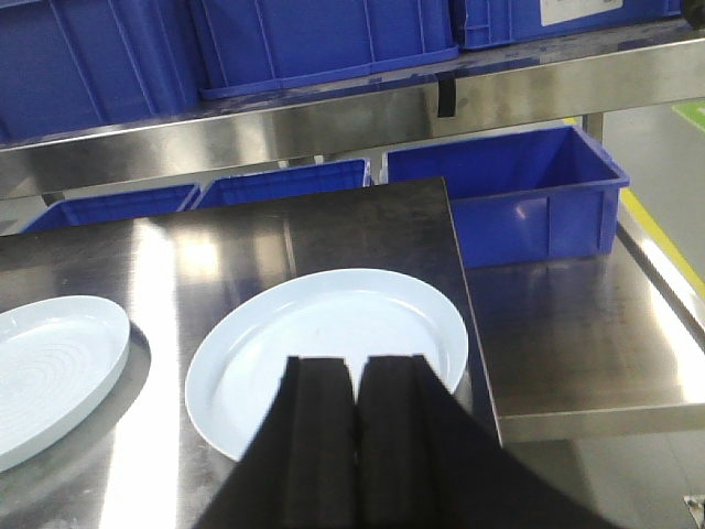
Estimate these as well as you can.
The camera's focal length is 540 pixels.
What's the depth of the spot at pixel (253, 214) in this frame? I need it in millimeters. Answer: around 614 mm
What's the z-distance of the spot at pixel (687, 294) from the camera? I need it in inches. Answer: around 36.5 in
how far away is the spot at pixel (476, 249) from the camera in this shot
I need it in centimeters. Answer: around 112.5 cm
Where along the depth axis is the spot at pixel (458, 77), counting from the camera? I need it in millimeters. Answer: around 569 mm
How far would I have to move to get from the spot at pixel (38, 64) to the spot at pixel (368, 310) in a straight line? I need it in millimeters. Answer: around 523 mm
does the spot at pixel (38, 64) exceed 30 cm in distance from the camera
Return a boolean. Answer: true
